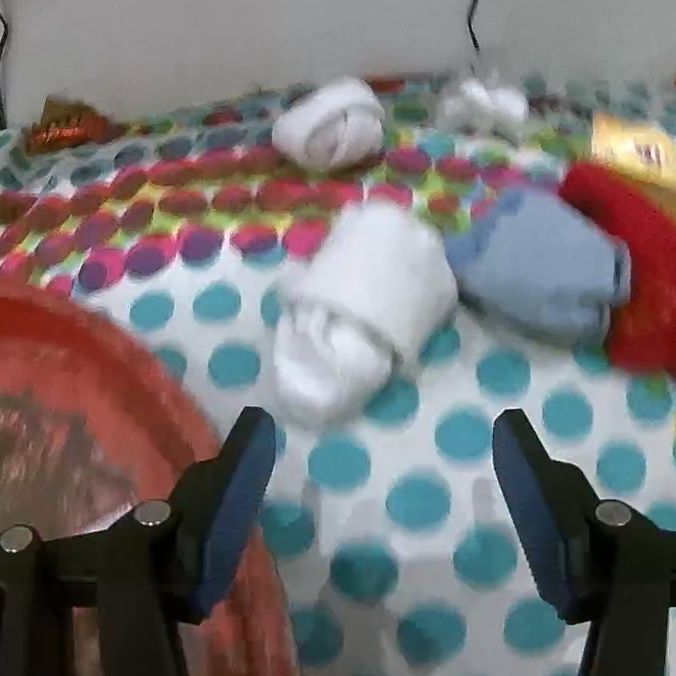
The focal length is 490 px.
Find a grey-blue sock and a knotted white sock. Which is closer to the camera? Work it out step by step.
Grey-blue sock: at (542, 263), depth ≈ 17.1 cm
Knotted white sock: at (331, 123), depth ≈ 24.8 cm
Compare the depths: 17.1 < 24.8
Answer: grey-blue sock
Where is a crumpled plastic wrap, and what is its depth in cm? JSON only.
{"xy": [486, 107], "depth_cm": 27.7}
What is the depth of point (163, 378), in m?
0.158
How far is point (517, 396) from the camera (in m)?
0.195
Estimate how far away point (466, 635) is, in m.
0.137
